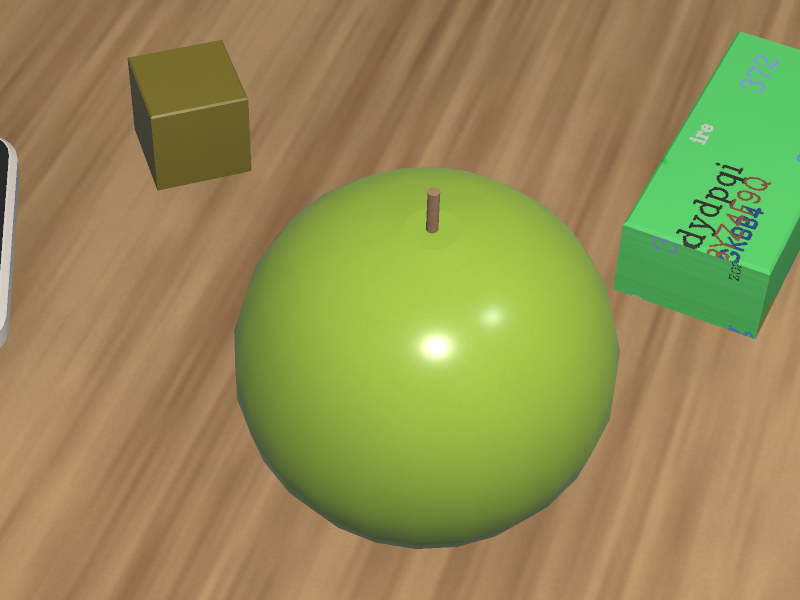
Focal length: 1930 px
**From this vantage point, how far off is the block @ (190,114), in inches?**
19.2 in.

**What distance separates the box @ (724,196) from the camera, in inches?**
18.6 in.

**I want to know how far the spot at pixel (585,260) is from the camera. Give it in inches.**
15.8 in.

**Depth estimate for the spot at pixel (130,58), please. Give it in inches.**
19.7 in.

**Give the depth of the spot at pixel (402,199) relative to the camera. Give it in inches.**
15.5 in.

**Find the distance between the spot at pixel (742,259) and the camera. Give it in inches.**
18.0 in.

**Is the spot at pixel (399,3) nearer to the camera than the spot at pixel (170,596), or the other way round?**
The spot at pixel (170,596).

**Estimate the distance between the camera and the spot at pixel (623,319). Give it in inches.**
18.7 in.

